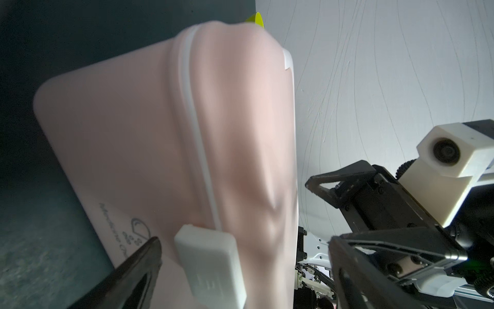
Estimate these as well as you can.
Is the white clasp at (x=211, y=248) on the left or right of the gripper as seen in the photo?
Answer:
The side of the gripper that the white clasp at (x=211, y=248) is on is the left.
